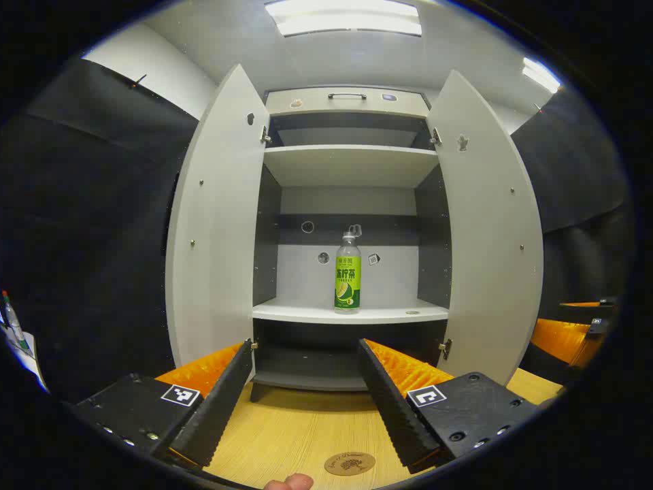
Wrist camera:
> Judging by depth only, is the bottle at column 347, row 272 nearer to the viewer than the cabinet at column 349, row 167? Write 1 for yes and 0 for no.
1
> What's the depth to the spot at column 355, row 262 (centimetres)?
46.6 cm.
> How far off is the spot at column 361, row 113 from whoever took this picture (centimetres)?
50.9 cm.
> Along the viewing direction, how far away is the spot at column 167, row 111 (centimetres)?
64.2 cm.
